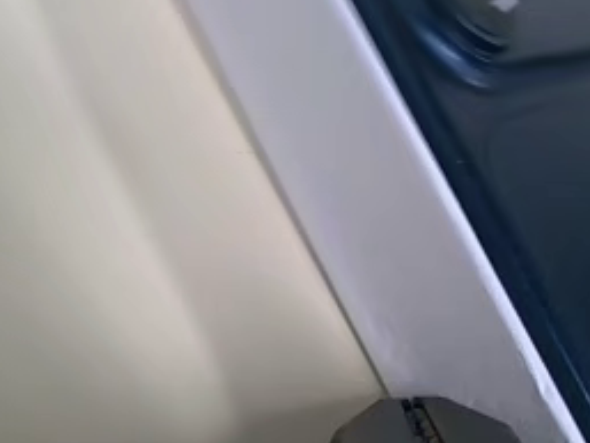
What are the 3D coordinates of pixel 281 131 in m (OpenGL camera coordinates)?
(-0.001, 0.010, -0.109)

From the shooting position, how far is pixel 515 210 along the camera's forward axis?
0.10 meters

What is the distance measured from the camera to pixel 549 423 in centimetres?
9.0

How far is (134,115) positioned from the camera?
114mm

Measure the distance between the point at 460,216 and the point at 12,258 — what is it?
1.83 inches

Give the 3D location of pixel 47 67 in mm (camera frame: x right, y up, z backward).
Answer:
(-29, 18, -109)

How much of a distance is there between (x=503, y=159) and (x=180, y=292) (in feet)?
0.13

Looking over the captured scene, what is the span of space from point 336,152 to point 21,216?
0.04m

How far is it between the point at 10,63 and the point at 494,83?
0.184 ft

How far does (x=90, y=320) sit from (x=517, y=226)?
0.05 metres

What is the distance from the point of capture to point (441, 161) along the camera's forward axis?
0.318 ft

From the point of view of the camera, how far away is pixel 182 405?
9.8cm

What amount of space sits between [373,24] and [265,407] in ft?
0.14

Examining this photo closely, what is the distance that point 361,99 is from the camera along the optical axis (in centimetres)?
10.0

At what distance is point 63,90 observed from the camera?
4.30 inches

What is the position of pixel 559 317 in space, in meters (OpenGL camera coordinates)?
(0.029, -0.010, -0.096)

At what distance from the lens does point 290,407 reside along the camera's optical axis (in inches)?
4.00

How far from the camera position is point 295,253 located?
111 millimetres
